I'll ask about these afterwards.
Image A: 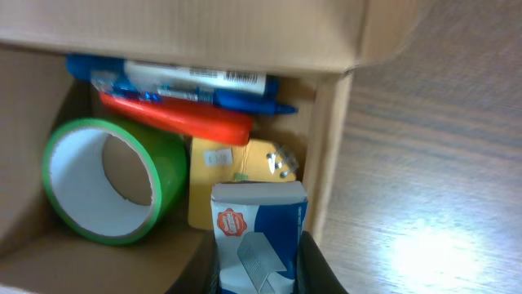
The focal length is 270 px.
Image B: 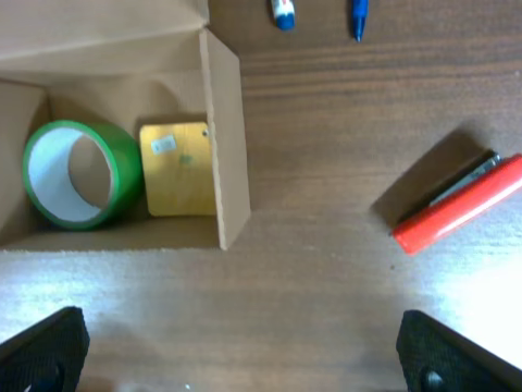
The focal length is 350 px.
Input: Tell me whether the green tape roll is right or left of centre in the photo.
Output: left
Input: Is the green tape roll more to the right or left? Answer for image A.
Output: left
